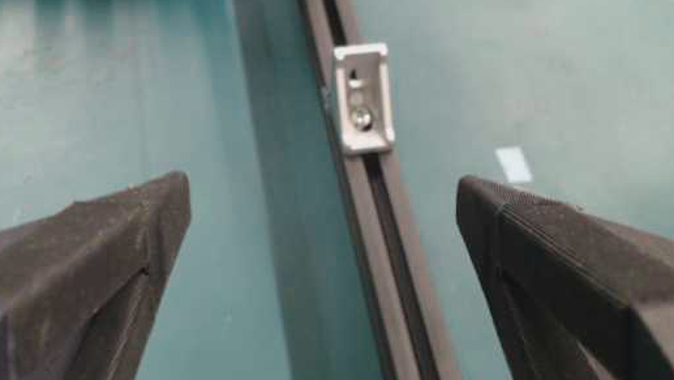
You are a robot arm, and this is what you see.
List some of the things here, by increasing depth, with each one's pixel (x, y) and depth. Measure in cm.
- silver metal corner bracket: [361, 98]; 30.4 cm
- white paper piece: [512, 161]; 34.6 cm

